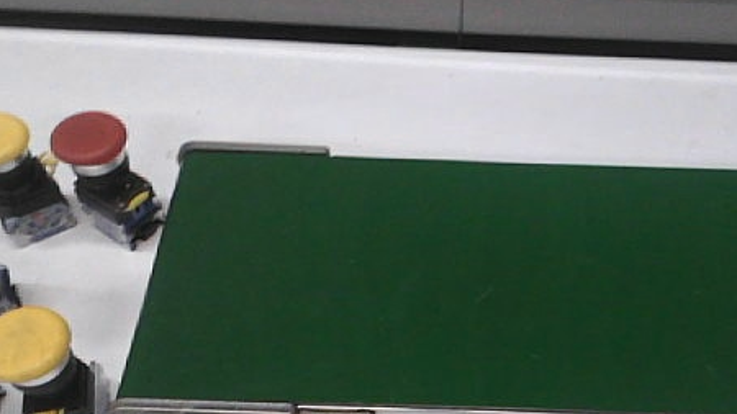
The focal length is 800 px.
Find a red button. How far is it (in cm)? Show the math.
Location: (87, 138)
Opposite edges: (51, 139), (125, 139)
Size in pixels = 125 - 51 = 74 px
Actual size ≈ 3.6 cm
Depth = focal length · actual size / size in pixels = 800 · 3.6 / 74 = 38.9 cm
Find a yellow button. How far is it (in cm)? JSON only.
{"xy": [27, 342], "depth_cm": 34.8}
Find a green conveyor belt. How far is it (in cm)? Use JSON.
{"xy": [357, 282], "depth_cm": 38.3}
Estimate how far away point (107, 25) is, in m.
0.58
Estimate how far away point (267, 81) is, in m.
0.56
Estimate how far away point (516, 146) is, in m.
0.53
